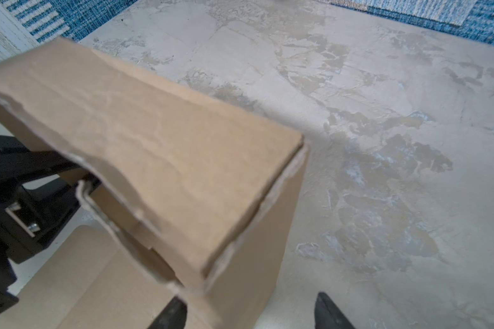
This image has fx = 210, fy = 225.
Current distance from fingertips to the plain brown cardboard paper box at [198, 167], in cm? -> 6.6
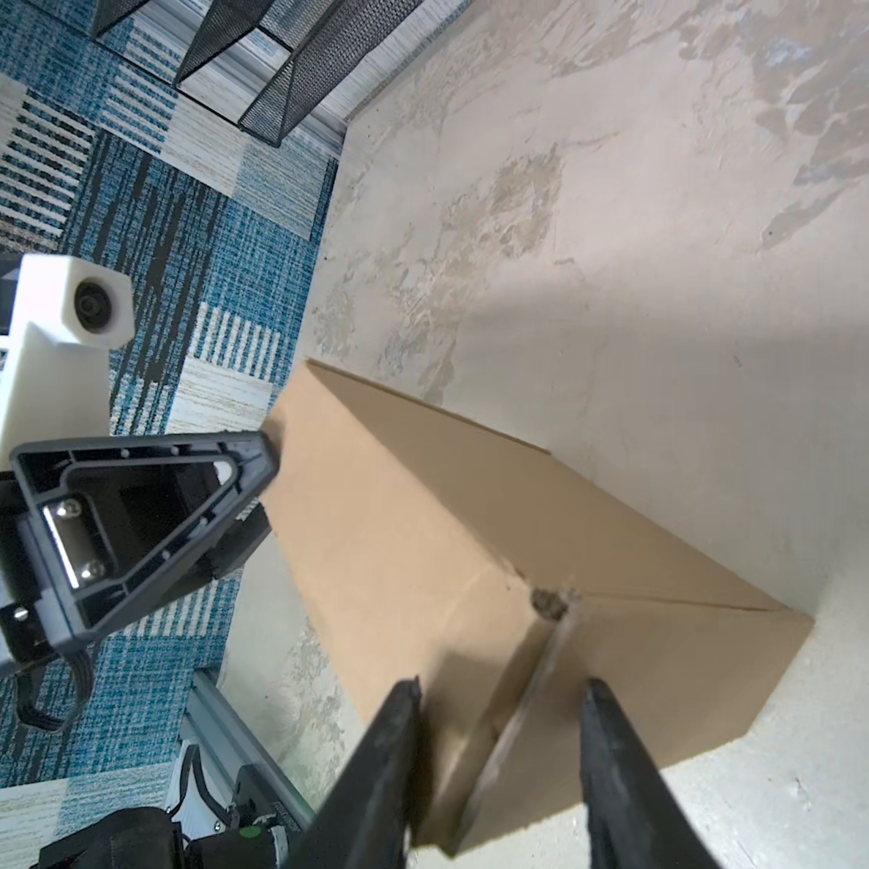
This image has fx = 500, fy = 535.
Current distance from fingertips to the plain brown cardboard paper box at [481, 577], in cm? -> 2.5
